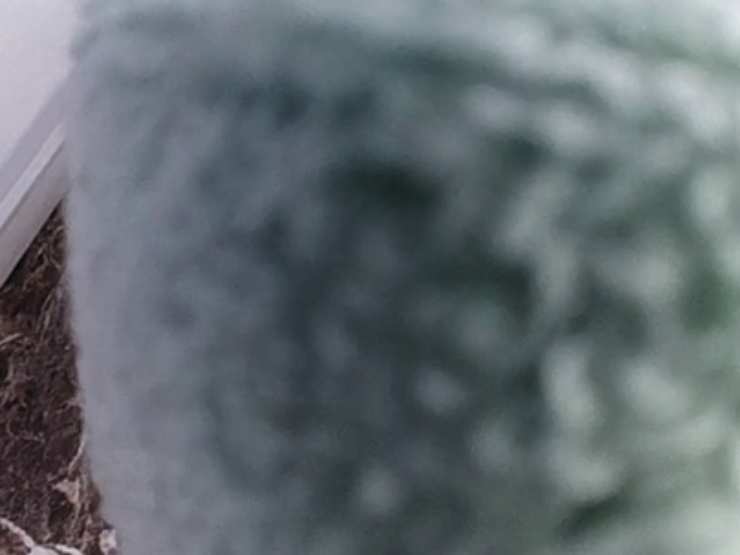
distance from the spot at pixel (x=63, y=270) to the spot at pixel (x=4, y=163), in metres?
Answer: 0.097 m
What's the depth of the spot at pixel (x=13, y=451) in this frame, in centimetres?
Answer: 30.7 cm
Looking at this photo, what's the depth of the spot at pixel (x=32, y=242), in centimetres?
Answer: 36.8 cm
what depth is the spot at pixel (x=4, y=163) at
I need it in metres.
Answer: 0.385 m
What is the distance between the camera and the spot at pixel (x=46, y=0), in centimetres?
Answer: 46.4 cm
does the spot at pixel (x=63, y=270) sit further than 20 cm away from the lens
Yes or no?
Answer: yes
